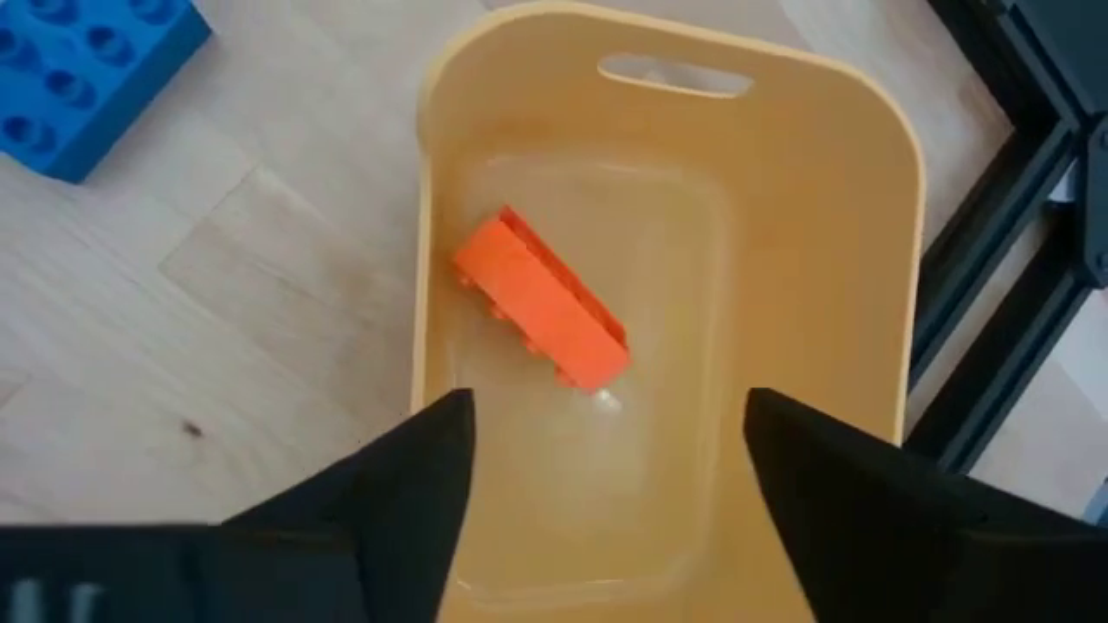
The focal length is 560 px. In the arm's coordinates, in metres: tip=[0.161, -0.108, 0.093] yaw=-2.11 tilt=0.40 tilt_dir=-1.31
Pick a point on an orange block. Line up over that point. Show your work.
Orange block: at (541, 324)
Going straight down, the gripper lands at: (509, 343)
Error right in the image ≈ 0.002 m
Error up in the image ≈ 0.010 m
Image right, in the arm's axes = (cos(yaw), sin(yaw)) = (cos(-2.11), sin(-2.11)) = (-0.513, -0.858)
Image up, in the arm's axes = (-sin(yaw), cos(yaw)) = (0.858, -0.513)
Move = error right × image right + error up × image up = 0.002 × (-0.513, -0.858) + 0.010 × (0.858, -0.513) = (0.008, -0.007) m
Goal = tip + move = (0.161, -0.108) + (0.008, -0.007) = (0.169, -0.115) m
Distance to move = √(0.008² + (-0.007)²) = 0.011 m
Lined up before the move (within 0.02 m)? 0.011 < 0.02, so yes
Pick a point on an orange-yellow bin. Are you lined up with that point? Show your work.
Orange-yellow bin: at (814, 225)
Going straight down, the gripper lands at: (509, 343)
Error right in the image ≈ 0.093 m
Error up in the image ≈ 0.042 m
Image right, in the arm's axes = (cos(yaw), sin(yaw)) = (cos(-2.11), sin(-2.11)) = (-0.513, -0.858)
Image up, in the arm's axes = (-sin(yaw), cos(yaw)) = (0.858, -0.513)
Move = error right × image right + error up × image up = 0.093 × (-0.513, -0.858) + 0.042 × (0.858, -0.513) = (-0.012, -0.101) m
Goal = tip + move = (0.161, -0.108) + (-0.012, -0.101) = (0.149, -0.209) m
Distance to move = √((-0.012)² + (-0.101)²) = 0.102 m
Lined up (within 0.02 m)? 0.102 ≥ 0.02, so no
